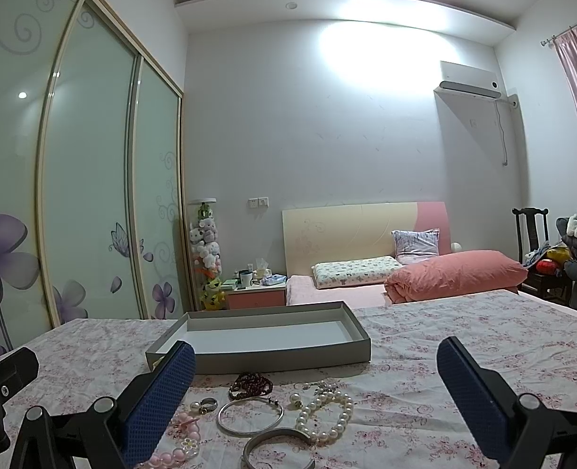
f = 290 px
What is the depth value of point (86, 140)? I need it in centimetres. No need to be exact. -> I'd estimate 119cm.
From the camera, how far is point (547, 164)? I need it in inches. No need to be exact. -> 78in or so.
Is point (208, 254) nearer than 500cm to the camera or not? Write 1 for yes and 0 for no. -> 1
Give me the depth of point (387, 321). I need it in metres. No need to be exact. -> It's roughly 0.51m from the lens.
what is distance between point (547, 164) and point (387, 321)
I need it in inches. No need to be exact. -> My estimate is 115in.
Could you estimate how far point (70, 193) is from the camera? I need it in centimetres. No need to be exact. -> Roughly 108cm.
